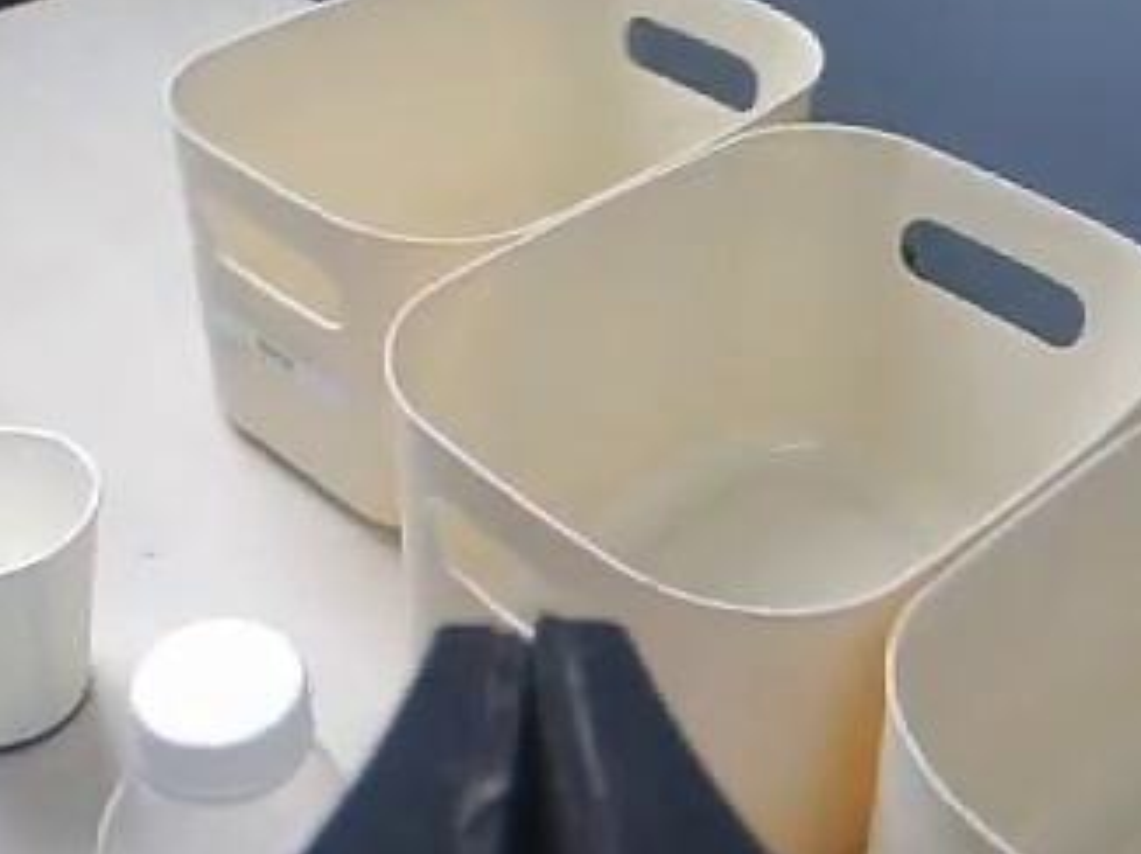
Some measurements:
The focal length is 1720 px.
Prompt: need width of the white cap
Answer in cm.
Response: 3.8 centimetres, roughly.

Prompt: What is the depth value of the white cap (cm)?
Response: It's about 37.8 centimetres away.

